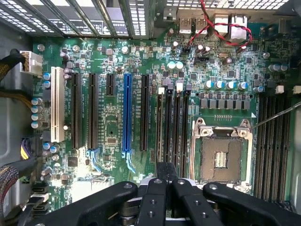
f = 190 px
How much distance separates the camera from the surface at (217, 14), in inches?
7.5 inches
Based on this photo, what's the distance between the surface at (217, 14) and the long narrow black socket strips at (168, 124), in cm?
12.8 centimeters
